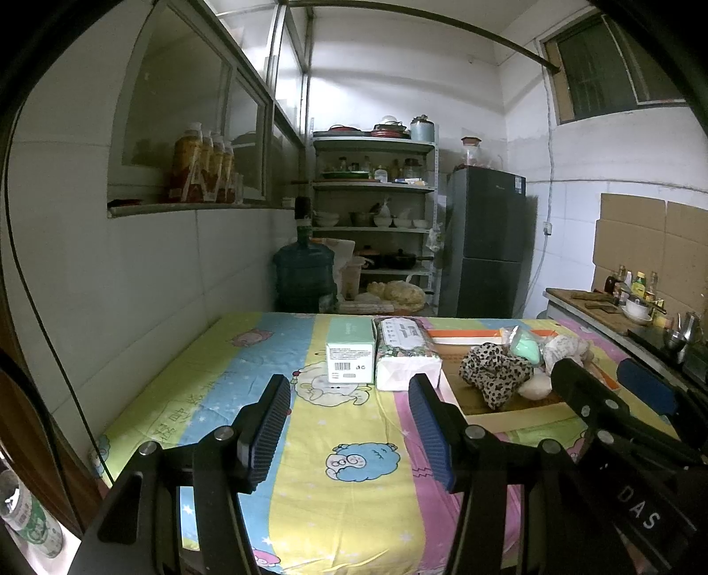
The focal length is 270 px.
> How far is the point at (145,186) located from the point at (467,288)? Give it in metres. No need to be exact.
Approx. 2.12 m
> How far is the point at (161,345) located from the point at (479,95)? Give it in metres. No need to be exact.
Approx. 3.19 m
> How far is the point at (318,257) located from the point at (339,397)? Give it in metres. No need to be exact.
Approx. 0.87 m
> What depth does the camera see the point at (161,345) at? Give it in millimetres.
Approx. 388 mm
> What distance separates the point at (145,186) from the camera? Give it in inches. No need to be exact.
Approx. 15 in
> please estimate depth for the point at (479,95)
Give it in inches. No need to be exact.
Approx. 75 in
